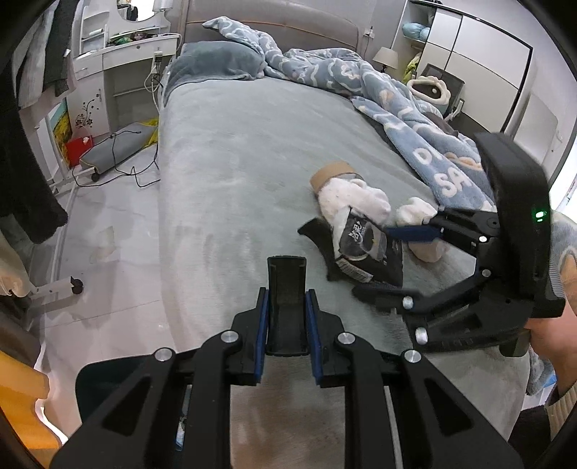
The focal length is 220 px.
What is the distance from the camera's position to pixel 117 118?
107.1 centimetres

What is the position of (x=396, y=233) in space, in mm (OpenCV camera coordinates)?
(102, -6, 190)

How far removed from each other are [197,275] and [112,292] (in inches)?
22.88

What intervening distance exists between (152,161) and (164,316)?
80.6 cm

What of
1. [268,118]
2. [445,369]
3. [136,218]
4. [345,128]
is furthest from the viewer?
[136,218]

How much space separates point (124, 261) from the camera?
0.58 metres

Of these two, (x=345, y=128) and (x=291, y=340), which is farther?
(x=345, y=128)

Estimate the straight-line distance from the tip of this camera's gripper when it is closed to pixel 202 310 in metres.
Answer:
0.07

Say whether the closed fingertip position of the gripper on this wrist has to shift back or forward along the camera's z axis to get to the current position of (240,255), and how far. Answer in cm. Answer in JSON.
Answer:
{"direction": "forward", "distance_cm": 4.9}

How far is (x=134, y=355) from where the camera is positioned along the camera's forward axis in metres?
0.42

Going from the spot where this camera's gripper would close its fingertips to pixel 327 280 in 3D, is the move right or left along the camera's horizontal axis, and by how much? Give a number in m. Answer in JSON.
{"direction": "right", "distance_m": 0.032}

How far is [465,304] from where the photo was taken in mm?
101

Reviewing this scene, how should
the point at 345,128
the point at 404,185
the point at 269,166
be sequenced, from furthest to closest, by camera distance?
the point at 345,128
the point at 404,185
the point at 269,166

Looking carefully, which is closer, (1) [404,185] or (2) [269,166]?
(2) [269,166]

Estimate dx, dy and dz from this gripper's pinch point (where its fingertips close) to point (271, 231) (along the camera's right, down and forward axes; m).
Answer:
(-0.014, -0.041, 0.067)

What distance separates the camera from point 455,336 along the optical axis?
0.284 ft

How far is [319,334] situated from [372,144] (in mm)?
429

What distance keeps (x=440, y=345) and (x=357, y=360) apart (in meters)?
0.07

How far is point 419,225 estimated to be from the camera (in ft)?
0.57

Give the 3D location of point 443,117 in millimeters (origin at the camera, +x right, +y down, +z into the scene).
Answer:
(1357, -1060, 1348)

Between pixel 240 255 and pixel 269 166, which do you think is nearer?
pixel 240 255

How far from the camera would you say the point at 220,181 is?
24.0 centimetres

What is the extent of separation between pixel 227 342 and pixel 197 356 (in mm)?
13

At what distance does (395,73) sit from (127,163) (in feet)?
8.58

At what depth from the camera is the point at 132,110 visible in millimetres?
1129

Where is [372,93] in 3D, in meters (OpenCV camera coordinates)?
(0.276, -0.470, 0.564)

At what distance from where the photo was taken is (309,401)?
111 millimetres
